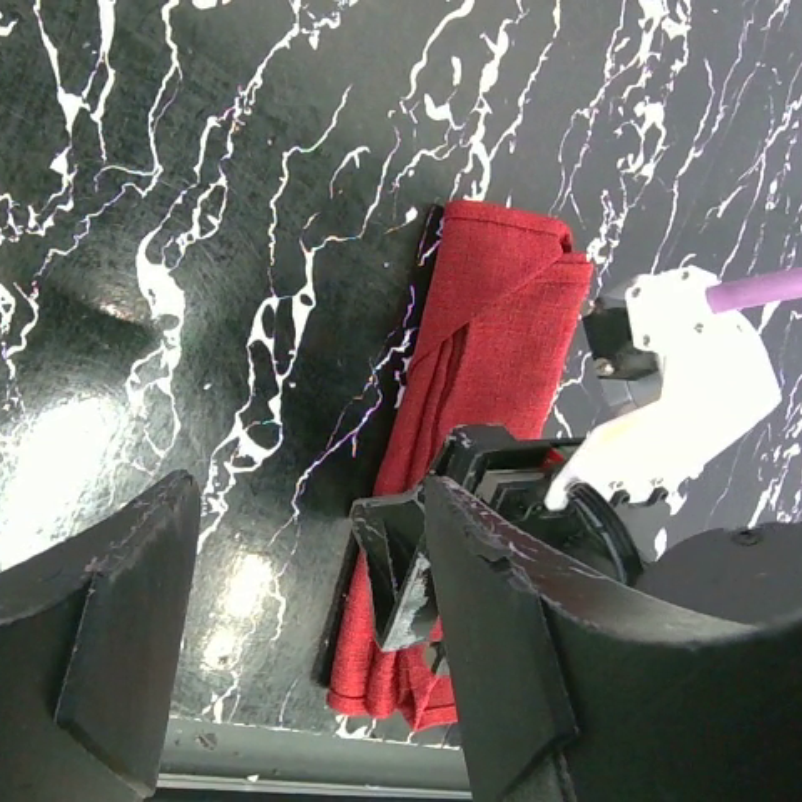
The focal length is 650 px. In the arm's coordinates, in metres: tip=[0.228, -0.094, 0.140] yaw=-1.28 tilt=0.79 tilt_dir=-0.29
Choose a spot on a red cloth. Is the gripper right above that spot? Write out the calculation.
Red cloth: at (510, 284)
Where the gripper would land: (159, 388)
Gap right in the picture ~ 0.156 m
Gap up in the picture ~ 0.041 m
Picture right, in the arm's axes = (cos(yaw), sin(yaw)) = (cos(-1.28), sin(-1.28)) = (0.287, -0.958)
Picture up, in the arm's axes = (-sin(yaw), cos(yaw)) = (0.958, 0.287)
Move = gap right * picture right + gap up * picture up = 0.156 * (0.287, -0.958) + 0.041 * (0.958, 0.287) = (0.084, -0.138) m
Target = tip + move = (0.228, -0.094) + (0.084, -0.138) = (0.312, -0.232) m
Distance to move = sqrt(0.084**2 + (-0.138)**2) = 0.162 m
Lined up (within 0.02 m)? 0.162 >= 0.02, so no
